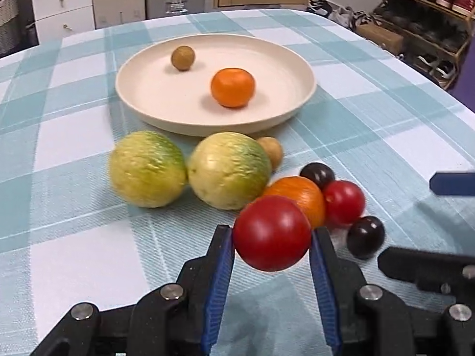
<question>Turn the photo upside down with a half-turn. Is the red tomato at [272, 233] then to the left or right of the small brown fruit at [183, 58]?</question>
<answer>Left.</answer>
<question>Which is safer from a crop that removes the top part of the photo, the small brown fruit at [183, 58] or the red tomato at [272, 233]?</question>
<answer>The red tomato.</answer>
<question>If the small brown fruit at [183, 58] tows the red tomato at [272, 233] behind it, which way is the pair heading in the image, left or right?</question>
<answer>Left.</answer>
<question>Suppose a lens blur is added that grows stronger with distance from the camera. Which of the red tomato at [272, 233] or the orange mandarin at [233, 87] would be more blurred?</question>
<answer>The orange mandarin.</answer>
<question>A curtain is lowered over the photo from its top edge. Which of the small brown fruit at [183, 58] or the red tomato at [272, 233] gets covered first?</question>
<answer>The small brown fruit.</answer>
